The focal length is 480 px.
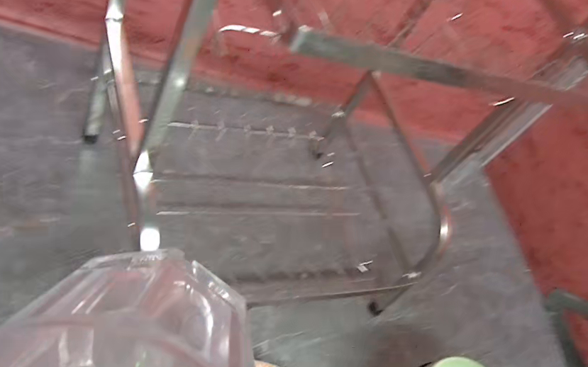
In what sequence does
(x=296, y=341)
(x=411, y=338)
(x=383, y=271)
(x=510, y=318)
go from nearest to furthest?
(x=296, y=341) < (x=411, y=338) < (x=383, y=271) < (x=510, y=318)

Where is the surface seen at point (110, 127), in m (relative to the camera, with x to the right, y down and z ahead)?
(-0.213, -0.058, 0.554)

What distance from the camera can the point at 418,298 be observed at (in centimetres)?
64.0

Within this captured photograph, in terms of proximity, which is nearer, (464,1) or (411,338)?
(411,338)

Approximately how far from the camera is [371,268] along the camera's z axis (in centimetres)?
62.6

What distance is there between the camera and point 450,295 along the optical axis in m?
0.67

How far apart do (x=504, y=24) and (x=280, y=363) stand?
1.933 ft

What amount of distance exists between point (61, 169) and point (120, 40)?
15.4cm

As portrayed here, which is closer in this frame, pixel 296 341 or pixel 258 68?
pixel 296 341

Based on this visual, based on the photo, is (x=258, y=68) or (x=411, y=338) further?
(x=258, y=68)

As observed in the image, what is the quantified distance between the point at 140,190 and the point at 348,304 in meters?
0.32

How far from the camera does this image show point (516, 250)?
82.4 cm

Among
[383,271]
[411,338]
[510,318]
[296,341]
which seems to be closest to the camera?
[296,341]

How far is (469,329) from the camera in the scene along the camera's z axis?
65.2cm

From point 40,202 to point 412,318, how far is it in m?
0.45

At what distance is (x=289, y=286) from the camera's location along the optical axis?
0.54 meters

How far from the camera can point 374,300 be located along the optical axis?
59.7 cm

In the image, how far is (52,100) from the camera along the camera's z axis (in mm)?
534

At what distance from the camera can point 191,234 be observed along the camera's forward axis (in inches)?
20.48

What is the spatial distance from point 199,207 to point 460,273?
1.323ft

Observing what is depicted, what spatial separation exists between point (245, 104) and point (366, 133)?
0.711ft

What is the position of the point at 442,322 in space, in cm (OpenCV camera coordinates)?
(19.8, 17.7, 63.4)

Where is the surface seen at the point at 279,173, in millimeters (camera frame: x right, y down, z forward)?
(-21, -9, 647)
